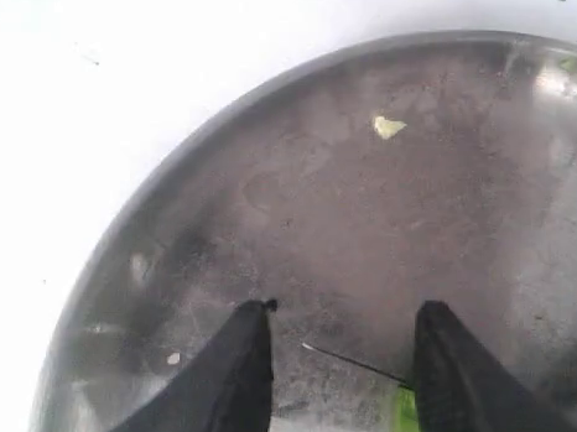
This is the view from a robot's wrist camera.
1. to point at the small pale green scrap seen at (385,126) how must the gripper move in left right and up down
0.015 m right and 0.017 m up
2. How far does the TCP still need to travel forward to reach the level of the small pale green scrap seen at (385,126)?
approx. 0.100 m
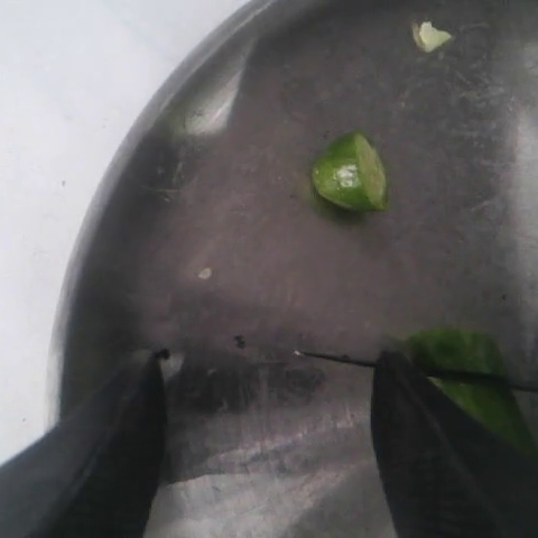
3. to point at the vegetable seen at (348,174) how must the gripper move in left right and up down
0.021 m right and 0.037 m up
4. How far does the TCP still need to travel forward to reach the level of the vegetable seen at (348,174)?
approx. 0.045 m
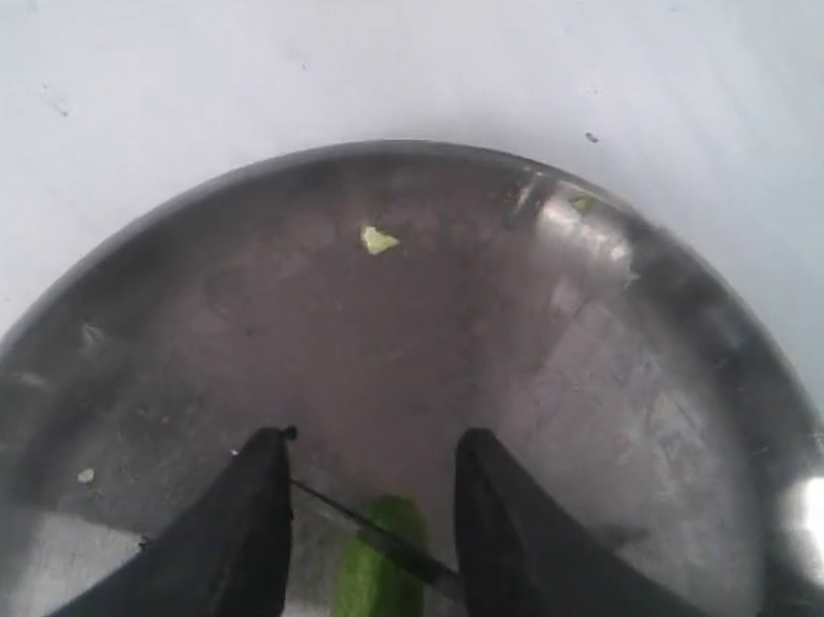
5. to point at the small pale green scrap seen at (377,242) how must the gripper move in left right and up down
0.002 m right and 0.013 m up
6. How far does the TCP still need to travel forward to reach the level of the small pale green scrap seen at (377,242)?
approx. 0.100 m
